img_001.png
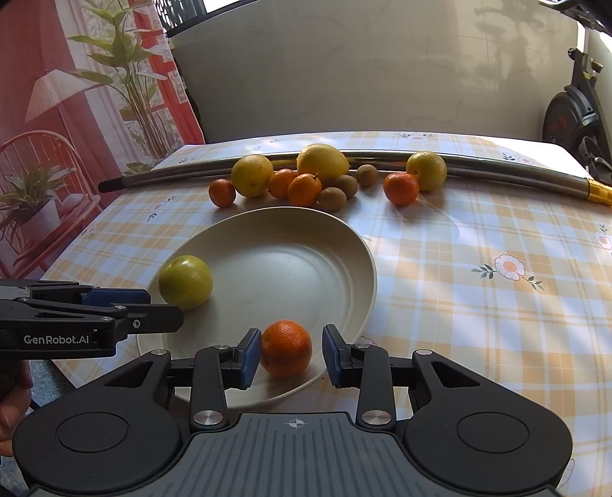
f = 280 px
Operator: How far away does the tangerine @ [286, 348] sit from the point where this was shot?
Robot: Close to 134 mm.
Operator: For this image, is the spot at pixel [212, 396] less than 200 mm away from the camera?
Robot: yep
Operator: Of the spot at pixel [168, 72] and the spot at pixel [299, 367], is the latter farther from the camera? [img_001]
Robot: nope
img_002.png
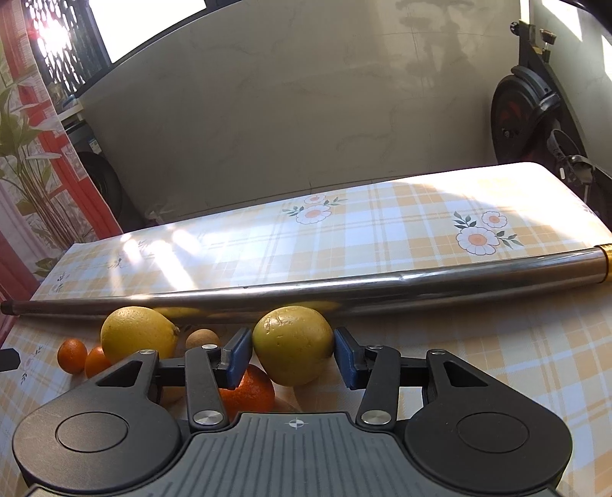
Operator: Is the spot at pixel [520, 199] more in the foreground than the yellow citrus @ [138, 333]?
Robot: nope
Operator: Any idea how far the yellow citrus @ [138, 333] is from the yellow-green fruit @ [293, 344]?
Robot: Just about 124 mm.
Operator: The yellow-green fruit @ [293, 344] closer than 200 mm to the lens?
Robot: yep
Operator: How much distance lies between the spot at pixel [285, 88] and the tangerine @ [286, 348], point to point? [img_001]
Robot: My estimate is 1569 mm.
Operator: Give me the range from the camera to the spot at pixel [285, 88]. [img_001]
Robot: Somewhere near 1334 mm.
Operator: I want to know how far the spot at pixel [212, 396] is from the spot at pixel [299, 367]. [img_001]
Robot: Straight line: 78 mm.
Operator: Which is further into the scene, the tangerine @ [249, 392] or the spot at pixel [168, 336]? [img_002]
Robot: The spot at pixel [168, 336] lies farther out.
